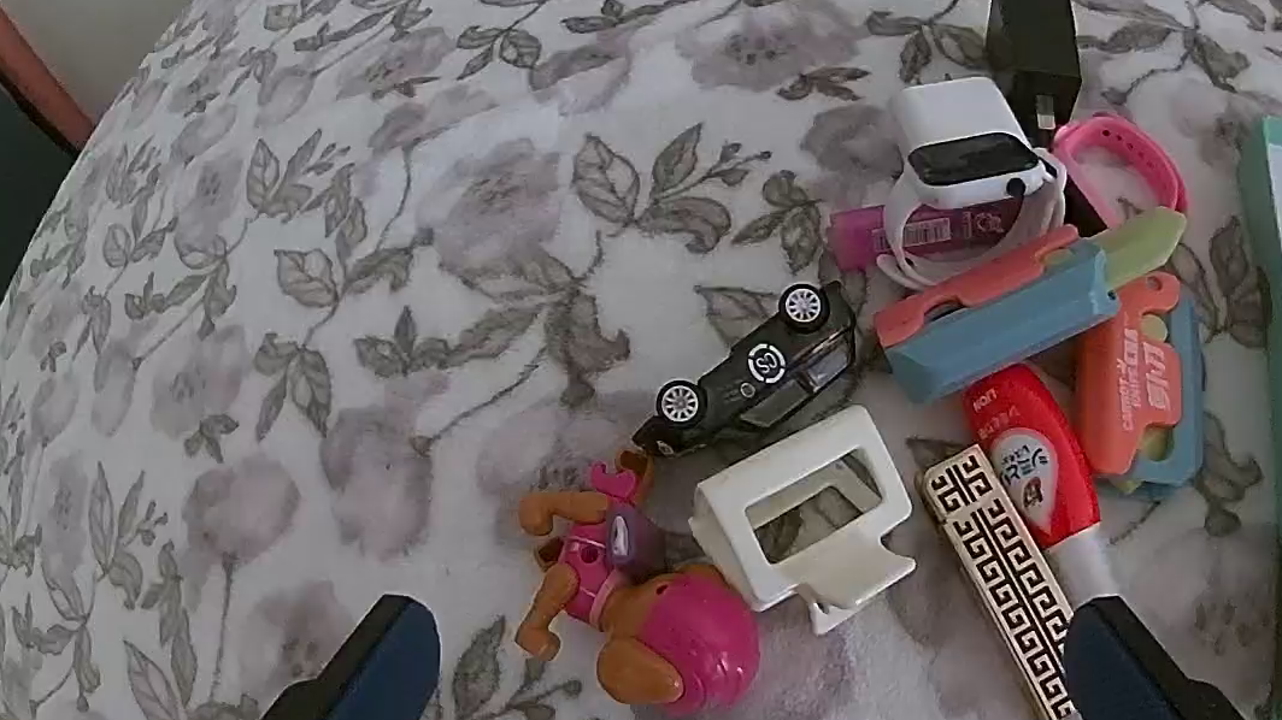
Prompt: How much is the width of the white plastic holder at (847, 565)? (in inches) Round it. Leave out the unit.
Response: 2

